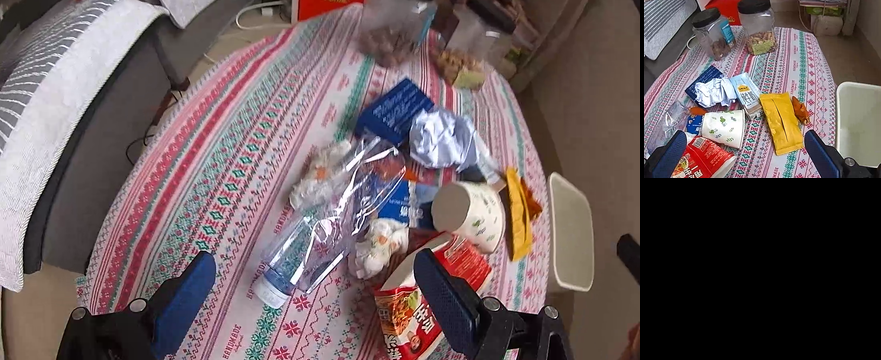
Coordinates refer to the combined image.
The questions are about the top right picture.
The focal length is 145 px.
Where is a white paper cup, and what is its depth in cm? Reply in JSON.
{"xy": [725, 126], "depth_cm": 26.9}
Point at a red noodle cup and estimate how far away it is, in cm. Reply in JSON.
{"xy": [699, 166], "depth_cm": 25.2}
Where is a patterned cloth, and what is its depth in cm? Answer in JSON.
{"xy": [802, 69], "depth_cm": 37.2}
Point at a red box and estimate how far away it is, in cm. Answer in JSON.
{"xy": [730, 1], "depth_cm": 82.6}
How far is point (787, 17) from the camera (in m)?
1.06
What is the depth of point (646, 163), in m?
0.06
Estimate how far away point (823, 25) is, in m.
0.77
